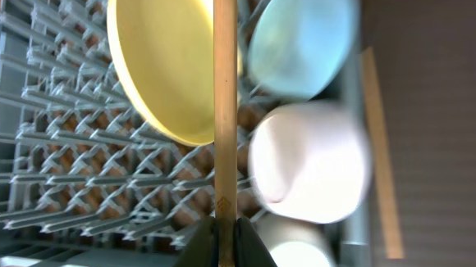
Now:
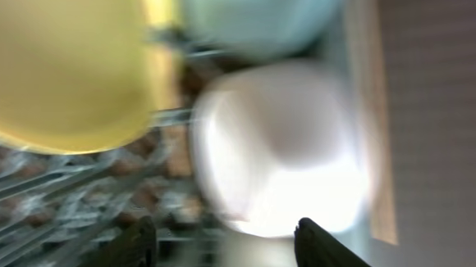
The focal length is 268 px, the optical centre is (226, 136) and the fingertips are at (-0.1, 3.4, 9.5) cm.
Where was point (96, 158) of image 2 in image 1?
[165, 168]
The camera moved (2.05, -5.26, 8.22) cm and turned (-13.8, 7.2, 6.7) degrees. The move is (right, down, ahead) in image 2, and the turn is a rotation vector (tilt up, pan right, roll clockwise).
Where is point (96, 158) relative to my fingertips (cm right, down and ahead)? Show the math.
Same point in image 1: (165, 168)
Lens distortion: small
Without the rotation = (165, 168) rotated by (13.8, -7.2, -6.7) degrees = (129, 112)
Disparity in y = 112 − 158 = -46 px
Pixels from centre = 112 − 136 = -24 px
Depth = (focal length × move down − pixels from centre × move ahead) / disparity = (268 × (-5.26) − (-24) × 8.22) / (-46) = (-1409.68 − (-197.28)) / (-46) = -1212.4 / (-46) = 26.4 cm
Right of the camera = (x − centre x) × depth / focal length = (96 − 226) × 26.4 / 268 = -12.8 cm
Down from the camera = (y − centre y) × depth / focal length = (158 − 136) × 26.4 / 268 = 2.2 cm
Offset = (right, down, depth) − fingertips = (-12.8, 2.2, 26.4) − (-0.1, 3.4, 9.5) = (-12.7, -1.2, 16.9) cm
Is that point where the fingertips would close? no
